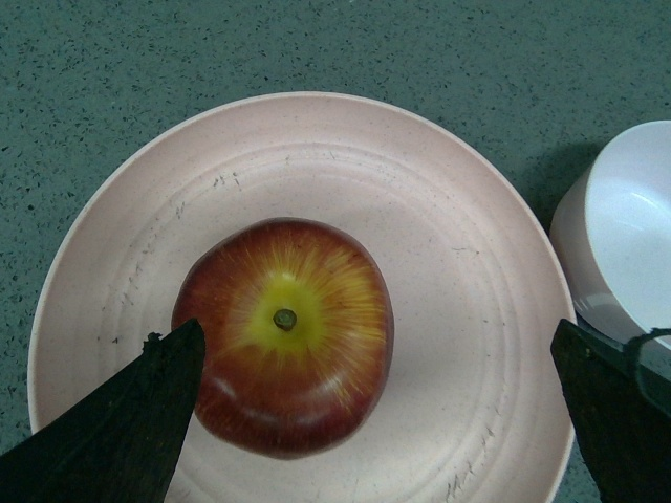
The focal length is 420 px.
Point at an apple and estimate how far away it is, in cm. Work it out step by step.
Location: (287, 298)
Edges: (257, 222), (317, 452)
Size in the image = √((317 - 257)² + (452 - 222)²) = 238 px
Physical size ≈ 7.3 cm
Distance = focal length · physical size / size in the image = 420 · 7.3 / 238 = 12.9 cm
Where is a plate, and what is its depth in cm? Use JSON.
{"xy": [469, 424], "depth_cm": 19.4}
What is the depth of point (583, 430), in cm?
8.9
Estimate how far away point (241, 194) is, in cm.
20.4
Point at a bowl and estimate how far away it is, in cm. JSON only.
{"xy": [611, 220], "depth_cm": 23.8}
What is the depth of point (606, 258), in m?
0.231
